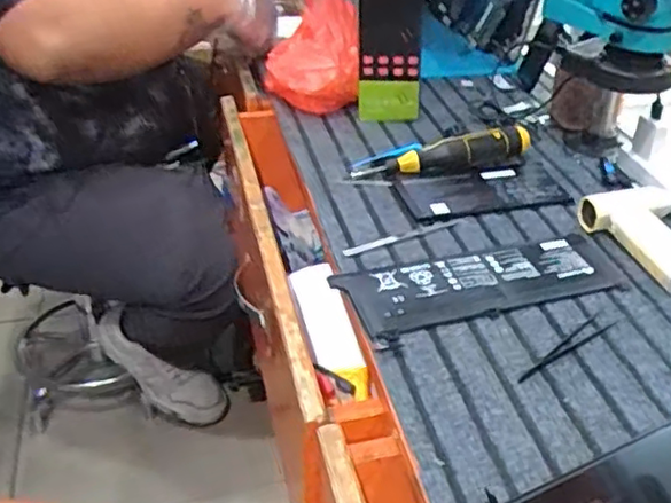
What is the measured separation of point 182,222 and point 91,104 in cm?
25.4

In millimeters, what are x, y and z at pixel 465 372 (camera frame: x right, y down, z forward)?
(103, 97, 573)

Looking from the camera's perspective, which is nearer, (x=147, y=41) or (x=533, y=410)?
(x=533, y=410)

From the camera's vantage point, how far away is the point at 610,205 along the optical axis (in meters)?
0.731

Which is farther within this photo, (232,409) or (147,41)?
(232,409)

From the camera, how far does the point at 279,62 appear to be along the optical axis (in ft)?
3.222

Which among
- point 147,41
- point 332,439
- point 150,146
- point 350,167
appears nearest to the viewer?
point 332,439

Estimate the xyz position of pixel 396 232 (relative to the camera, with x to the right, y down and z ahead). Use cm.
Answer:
(6.3, -2.0, 74.8)

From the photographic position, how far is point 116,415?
1638 mm

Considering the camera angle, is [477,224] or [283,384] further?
[283,384]

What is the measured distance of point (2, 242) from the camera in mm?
1192

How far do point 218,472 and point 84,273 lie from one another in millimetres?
613

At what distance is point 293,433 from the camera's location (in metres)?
1.545

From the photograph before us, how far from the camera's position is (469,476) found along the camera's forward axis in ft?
1.607

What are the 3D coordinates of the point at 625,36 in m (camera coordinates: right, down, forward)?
(0.303, -0.226, 0.724)

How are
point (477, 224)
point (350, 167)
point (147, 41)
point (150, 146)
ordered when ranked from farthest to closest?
point (150, 146) → point (147, 41) → point (350, 167) → point (477, 224)

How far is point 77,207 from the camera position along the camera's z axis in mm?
1140

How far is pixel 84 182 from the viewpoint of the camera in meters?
1.172

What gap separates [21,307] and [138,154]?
809 mm

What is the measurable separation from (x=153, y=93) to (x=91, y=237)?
25.5 centimetres

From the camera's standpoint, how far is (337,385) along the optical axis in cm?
70.1

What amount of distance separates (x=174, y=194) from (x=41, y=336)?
73.1 cm

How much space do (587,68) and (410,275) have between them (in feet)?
1.147
